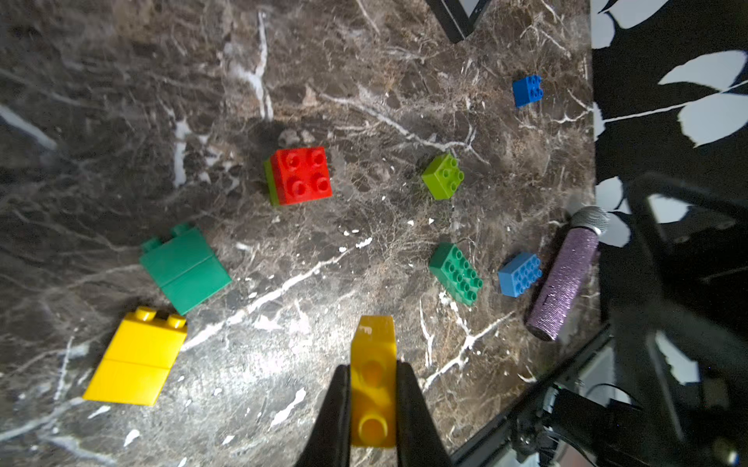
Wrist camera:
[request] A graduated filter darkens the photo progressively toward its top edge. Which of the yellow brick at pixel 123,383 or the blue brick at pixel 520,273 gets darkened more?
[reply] the blue brick
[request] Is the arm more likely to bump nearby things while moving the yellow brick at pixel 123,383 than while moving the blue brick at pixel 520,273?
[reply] no
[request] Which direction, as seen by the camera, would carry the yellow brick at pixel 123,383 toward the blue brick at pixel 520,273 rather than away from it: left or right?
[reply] right
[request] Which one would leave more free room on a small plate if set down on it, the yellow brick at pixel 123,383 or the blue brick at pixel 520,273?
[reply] the yellow brick
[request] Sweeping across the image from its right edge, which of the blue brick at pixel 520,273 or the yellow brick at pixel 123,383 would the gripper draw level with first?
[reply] the blue brick
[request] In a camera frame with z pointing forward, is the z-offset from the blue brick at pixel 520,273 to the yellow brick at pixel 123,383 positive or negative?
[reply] negative
